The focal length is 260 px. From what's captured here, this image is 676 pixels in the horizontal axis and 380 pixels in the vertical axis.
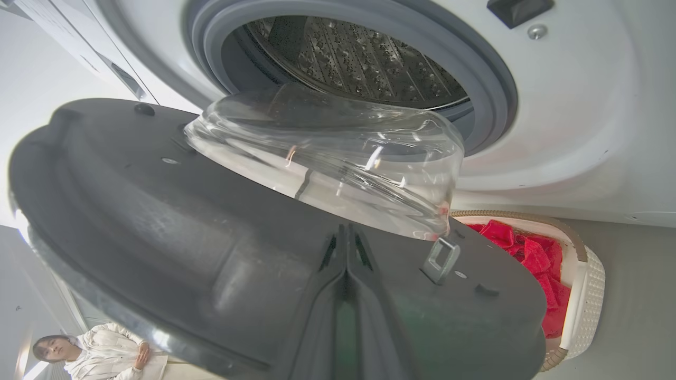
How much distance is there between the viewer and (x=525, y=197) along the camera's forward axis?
0.369 m

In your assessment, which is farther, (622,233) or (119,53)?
(622,233)

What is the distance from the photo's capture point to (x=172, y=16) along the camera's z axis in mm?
200

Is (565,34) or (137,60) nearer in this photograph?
(565,34)

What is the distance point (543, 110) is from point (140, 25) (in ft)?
1.128

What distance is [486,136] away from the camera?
258mm

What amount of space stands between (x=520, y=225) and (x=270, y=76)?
46.6cm

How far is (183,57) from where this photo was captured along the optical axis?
0.272 m

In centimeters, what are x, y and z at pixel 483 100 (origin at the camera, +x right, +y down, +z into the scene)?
(10.9, -6.5, 18.9)

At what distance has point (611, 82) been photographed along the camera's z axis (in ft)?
0.432

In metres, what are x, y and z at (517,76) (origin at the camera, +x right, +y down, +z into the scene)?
(0.113, -0.069, 0.157)

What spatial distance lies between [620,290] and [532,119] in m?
0.366

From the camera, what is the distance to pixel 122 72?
336 millimetres

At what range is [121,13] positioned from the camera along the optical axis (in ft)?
0.722

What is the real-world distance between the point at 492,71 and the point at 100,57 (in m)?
0.419

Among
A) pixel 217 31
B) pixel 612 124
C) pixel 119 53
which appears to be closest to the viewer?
pixel 612 124

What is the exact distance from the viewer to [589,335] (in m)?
0.318

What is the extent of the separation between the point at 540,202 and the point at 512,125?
0.218 meters

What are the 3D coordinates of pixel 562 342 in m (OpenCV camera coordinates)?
(0.265, 0.181, 0.289)

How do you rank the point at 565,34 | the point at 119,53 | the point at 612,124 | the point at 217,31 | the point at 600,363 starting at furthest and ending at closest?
the point at 600,363 > the point at 119,53 > the point at 217,31 > the point at 612,124 > the point at 565,34

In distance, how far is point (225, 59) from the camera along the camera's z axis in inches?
10.56

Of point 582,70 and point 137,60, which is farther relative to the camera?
point 137,60

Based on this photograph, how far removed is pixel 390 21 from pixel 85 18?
27.6 cm
